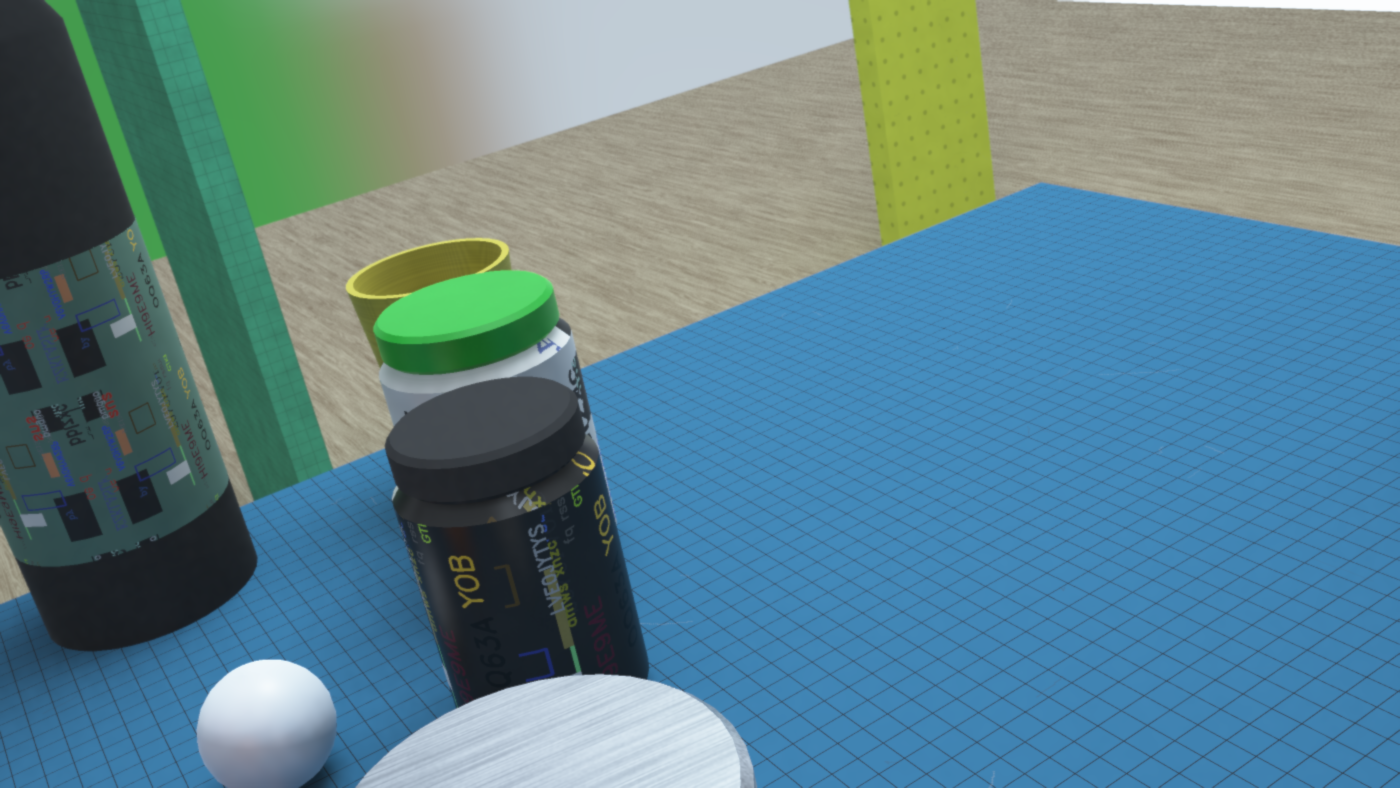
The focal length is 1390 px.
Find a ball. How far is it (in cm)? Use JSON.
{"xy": [266, 726], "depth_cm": 42.6}
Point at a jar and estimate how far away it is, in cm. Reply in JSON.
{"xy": [513, 538], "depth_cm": 40.8}
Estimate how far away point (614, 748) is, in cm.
24.7
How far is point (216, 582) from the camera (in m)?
0.568
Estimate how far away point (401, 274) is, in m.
0.625
